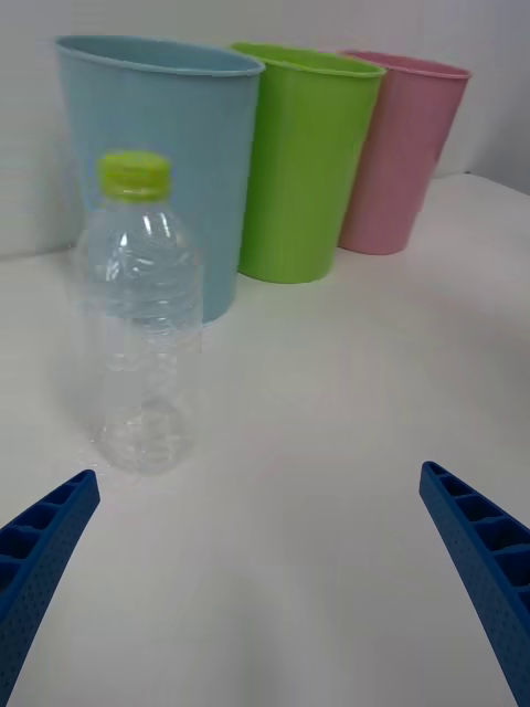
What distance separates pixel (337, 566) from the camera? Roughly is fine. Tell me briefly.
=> Somewhere near 26cm.
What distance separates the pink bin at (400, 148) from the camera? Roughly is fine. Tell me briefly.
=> Somewhere near 51cm.
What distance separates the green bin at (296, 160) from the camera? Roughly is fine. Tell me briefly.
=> Somewhere near 42cm.
